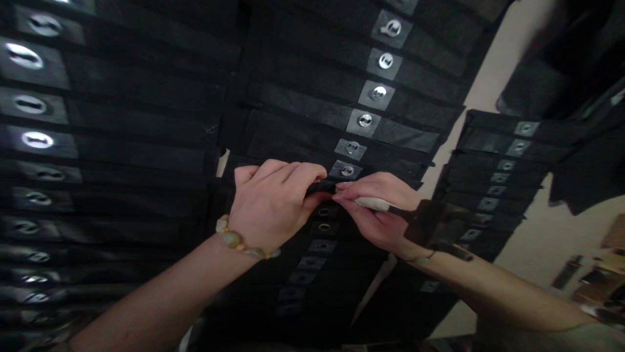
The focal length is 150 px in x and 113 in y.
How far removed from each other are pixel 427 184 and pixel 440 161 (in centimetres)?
5.0

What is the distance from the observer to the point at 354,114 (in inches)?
7.10

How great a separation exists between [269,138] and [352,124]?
0.325ft

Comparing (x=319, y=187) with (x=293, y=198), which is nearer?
(x=293, y=198)

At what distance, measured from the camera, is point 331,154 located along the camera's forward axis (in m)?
0.193

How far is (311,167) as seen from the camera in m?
0.144

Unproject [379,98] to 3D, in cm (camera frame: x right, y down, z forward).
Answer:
(8.7, -12.1, 18.2)

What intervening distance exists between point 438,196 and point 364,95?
23.5 centimetres

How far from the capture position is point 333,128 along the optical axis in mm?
182

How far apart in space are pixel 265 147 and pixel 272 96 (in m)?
0.070

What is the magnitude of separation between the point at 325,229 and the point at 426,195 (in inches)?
7.09

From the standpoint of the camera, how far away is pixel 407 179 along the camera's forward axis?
0.228m

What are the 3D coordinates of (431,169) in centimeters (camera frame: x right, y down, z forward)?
(19.3, -1.3, 23.7)

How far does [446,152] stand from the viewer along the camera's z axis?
234 mm

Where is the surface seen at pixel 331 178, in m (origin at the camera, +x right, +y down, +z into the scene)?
(0.034, 0.004, 0.203)

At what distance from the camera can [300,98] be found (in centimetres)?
16.6

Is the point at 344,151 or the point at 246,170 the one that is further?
the point at 344,151

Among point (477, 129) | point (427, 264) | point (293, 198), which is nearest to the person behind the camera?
point (293, 198)

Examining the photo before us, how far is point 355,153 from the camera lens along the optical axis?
0.646 ft

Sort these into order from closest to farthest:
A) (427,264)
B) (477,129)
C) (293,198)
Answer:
(293,198) → (427,264) → (477,129)

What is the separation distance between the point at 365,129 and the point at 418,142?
0.286 feet

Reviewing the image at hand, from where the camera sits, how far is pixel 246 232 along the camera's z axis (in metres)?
0.136

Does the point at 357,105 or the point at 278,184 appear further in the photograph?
the point at 357,105
